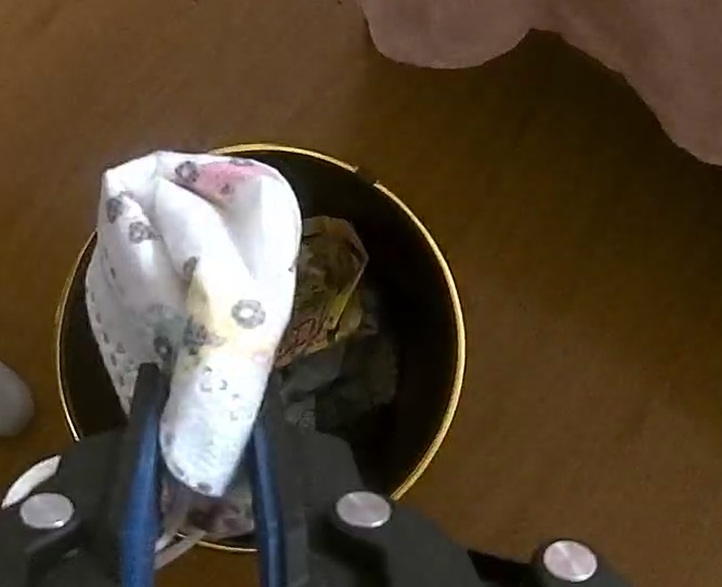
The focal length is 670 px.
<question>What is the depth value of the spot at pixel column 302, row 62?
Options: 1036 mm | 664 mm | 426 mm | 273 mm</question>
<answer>664 mm</answer>
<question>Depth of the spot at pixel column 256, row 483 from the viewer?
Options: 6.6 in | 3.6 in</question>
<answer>3.6 in</answer>
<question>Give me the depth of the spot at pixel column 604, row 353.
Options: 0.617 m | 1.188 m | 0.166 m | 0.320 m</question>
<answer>0.617 m</answer>
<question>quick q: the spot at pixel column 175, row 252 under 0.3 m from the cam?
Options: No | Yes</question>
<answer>Yes</answer>
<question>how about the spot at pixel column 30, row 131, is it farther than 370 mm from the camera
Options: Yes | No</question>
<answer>Yes</answer>
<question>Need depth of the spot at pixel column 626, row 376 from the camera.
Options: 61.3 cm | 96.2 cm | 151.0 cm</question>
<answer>61.3 cm</answer>
